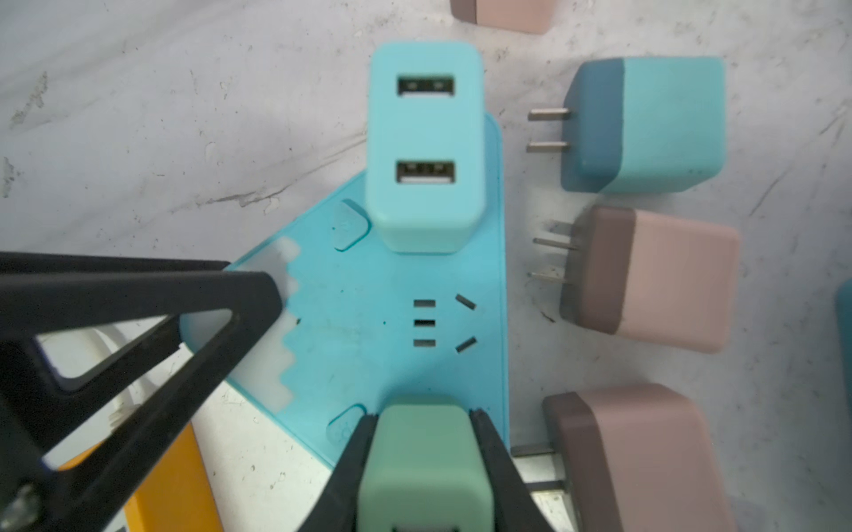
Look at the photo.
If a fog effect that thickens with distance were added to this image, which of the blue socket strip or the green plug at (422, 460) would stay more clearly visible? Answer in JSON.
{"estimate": "the green plug"}

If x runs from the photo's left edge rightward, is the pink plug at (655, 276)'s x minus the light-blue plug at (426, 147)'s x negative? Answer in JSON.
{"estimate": "no"}

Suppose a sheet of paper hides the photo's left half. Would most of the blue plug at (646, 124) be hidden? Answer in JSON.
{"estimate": "no"}

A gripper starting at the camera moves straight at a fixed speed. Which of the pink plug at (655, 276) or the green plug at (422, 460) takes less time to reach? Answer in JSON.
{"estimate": "the green plug"}

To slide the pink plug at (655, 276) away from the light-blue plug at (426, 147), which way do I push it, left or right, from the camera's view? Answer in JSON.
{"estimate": "right"}

